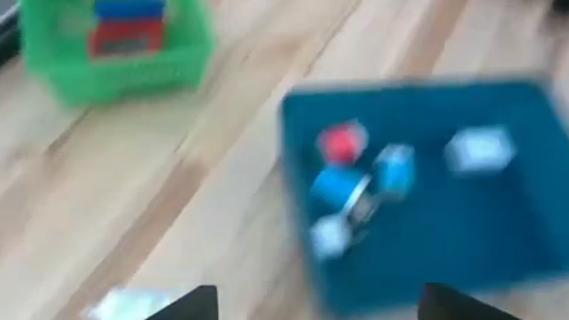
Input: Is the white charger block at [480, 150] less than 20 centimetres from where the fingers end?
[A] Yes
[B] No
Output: B
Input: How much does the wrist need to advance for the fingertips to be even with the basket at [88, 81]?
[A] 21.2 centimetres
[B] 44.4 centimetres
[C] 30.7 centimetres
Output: C
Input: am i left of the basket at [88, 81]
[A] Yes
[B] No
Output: B
